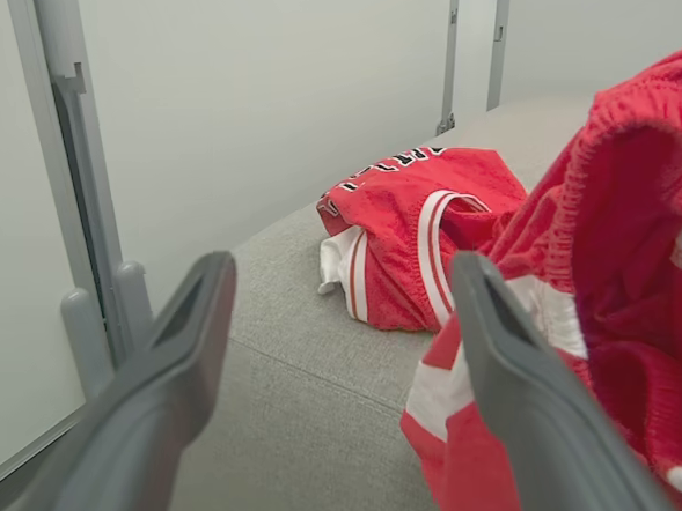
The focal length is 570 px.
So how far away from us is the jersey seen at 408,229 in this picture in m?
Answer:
approximately 0.398 m
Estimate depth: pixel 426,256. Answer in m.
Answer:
approximately 0.389 m
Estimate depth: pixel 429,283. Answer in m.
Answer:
approximately 0.388 m
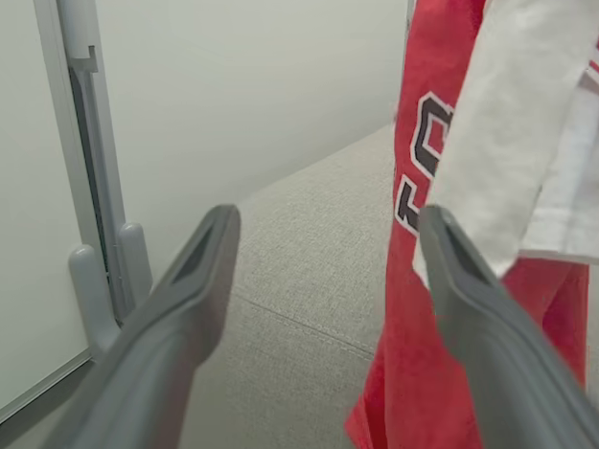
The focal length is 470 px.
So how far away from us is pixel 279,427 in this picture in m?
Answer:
approximately 0.388 m
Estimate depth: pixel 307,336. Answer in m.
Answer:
approximately 0.371 m
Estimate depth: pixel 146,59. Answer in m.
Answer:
approximately 0.673 m
